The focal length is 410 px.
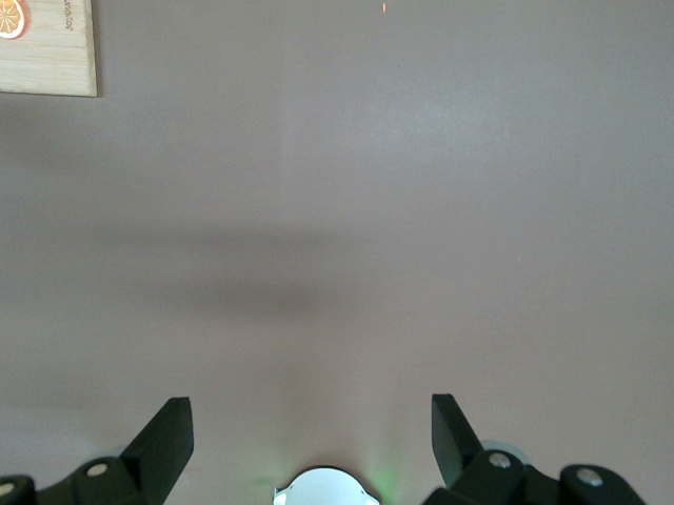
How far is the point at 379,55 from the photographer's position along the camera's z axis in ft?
1.884

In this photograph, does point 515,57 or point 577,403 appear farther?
point 577,403

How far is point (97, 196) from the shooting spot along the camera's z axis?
63.5cm

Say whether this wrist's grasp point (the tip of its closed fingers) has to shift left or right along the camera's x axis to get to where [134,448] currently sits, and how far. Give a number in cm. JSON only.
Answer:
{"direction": "left", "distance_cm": 4.8}

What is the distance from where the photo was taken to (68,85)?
1.958ft

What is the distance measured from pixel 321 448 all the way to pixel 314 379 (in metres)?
0.134

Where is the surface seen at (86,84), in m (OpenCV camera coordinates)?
(-0.373, -0.251, 0.596)

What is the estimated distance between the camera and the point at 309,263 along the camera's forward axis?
0.642 meters

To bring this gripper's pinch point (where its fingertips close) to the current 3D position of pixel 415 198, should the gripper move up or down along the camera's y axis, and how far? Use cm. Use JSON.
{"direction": "up", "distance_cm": 14.4}

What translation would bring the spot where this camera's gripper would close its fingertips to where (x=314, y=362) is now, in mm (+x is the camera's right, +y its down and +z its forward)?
(-31, 120, 513)

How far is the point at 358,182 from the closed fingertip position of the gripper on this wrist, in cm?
48.1

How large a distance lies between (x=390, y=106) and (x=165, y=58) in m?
0.334

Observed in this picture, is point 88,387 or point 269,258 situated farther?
point 88,387

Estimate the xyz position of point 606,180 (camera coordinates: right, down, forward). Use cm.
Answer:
(39.2, -10.9, 59.4)

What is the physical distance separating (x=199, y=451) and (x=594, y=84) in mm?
865

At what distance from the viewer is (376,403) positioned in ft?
2.253

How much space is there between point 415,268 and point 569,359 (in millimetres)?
293

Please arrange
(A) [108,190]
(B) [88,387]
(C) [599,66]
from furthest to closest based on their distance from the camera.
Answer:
(B) [88,387] → (A) [108,190] → (C) [599,66]

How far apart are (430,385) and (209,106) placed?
0.560 meters

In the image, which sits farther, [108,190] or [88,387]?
[88,387]

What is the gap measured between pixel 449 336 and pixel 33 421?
0.750m

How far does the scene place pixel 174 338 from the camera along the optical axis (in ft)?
2.231

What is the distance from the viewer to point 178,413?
13.8cm

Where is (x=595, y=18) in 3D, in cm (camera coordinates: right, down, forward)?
(34.9, -32.2, 55.1)

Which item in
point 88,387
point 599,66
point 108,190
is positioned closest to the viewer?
point 599,66

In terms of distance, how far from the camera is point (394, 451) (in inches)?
27.73

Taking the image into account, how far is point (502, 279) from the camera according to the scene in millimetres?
632
